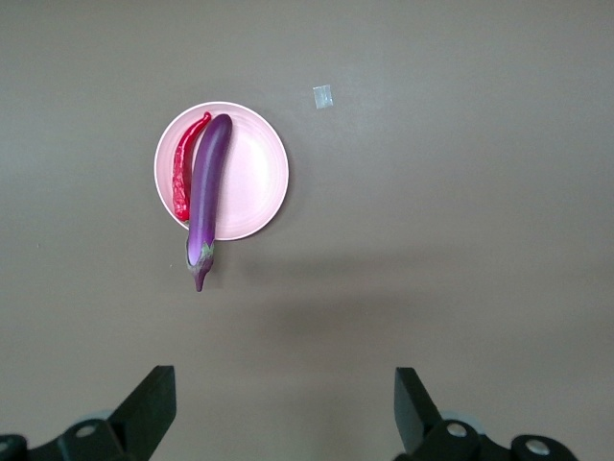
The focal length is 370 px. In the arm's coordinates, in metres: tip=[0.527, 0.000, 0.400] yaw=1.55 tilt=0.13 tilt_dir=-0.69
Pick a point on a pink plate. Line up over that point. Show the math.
Pink plate: pixel (254, 178)
Spot straight below the gripper: (324, 225)
Offset right in the picture ≈ -0.102 m
Offset up in the picture ≈ 0.073 m
Picture right, in the arm's axes = (cos(yaw), sin(yaw)) = (cos(1.55), sin(1.55)) = (0.021, 1.000)
Picture up, in the arm's axes = (-sin(yaw), cos(yaw)) = (-1.000, 0.021)
Move = offset right * picture right + offset up * picture up = -0.102 * (0.021, 1.000) + 0.073 * (-1.000, 0.021) = (-0.075, -0.100) m
Goal = tip + move = (0.527, 0.000) + (-0.075, -0.100) = (0.452, -0.100) m
Length of the move = sqrt((-0.075)^2 + (-0.100)^2) = 0.125 m
Lined up to begin with (within 0.02 m)? 0.125 >= 0.02, so no
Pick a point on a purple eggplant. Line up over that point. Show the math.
Purple eggplant: pixel (212, 151)
Spot straight below the gripper: (324, 225)
Offset right in the picture ≈ -0.151 m
Offset up in the picture ≈ 0.112 m
Picture right, in the arm's axes = (cos(yaw), sin(yaw)) = (cos(1.55), sin(1.55)) = (0.021, 1.000)
Picture up, in the arm's axes = (-sin(yaw), cos(yaw)) = (-1.000, 0.021)
Move = offset right * picture right + offset up * picture up = -0.151 * (0.021, 1.000) + 0.112 * (-1.000, 0.021) = (-0.115, -0.149) m
Goal = tip + move = (0.527, 0.000) + (-0.115, -0.149) = (0.412, -0.149) m
Length of the move = sqrt((-0.115)^2 + (-0.149)^2) = 0.188 m
Lined up to begin with (within 0.02 m)? 0.188 >= 0.02, so no
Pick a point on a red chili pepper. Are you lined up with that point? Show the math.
Red chili pepper: pixel (182, 162)
Spot straight below the gripper: (324, 225)
Offset right in the picture ≈ -0.203 m
Offset up in the picture ≈ 0.098 m
Picture right, in the arm's axes = (cos(yaw), sin(yaw)) = (cos(1.55), sin(1.55)) = (0.021, 1.000)
Picture up, in the arm's axes = (-sin(yaw), cos(yaw)) = (-1.000, 0.021)
Move = offset right * picture right + offset up * picture up = -0.203 * (0.021, 1.000) + 0.098 * (-1.000, 0.021) = (-0.102, -0.201) m
Goal = tip + move = (0.527, 0.000) + (-0.102, -0.201) = (0.425, -0.201) m
Length of the move = sqrt((-0.102)^2 + (-0.201)^2) = 0.225 m
Lined up (within 0.02 m)? 0.225 >= 0.02, so no
